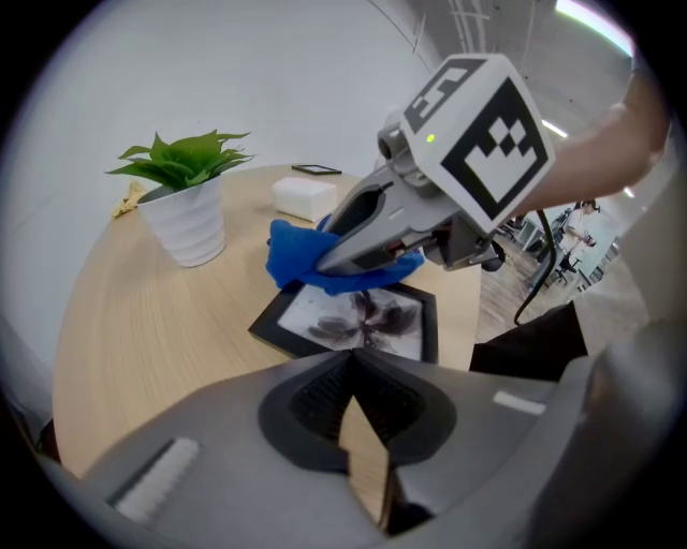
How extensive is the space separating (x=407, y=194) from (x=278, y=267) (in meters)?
0.122

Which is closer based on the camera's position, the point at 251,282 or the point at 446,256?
the point at 446,256

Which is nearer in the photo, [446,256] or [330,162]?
[446,256]

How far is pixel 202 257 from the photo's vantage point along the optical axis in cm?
16.4

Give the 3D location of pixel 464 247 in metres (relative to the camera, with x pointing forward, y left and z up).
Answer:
(0.089, -0.075, 0.017)

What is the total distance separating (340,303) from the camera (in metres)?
0.151

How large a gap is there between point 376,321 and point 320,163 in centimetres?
115.6

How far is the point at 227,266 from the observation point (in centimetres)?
17.4

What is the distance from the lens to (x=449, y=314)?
0.165 metres

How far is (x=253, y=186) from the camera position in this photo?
432 millimetres

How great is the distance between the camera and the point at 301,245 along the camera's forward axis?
14.1 cm

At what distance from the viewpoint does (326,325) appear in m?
0.133

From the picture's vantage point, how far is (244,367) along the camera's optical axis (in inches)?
4.00

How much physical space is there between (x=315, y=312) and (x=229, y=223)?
0.247 m

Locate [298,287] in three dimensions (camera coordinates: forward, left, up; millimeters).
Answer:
(157, 47, -15)

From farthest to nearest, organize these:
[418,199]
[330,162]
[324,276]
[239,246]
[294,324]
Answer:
[330,162] > [239,246] > [324,276] > [294,324] > [418,199]

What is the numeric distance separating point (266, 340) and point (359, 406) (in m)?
0.085
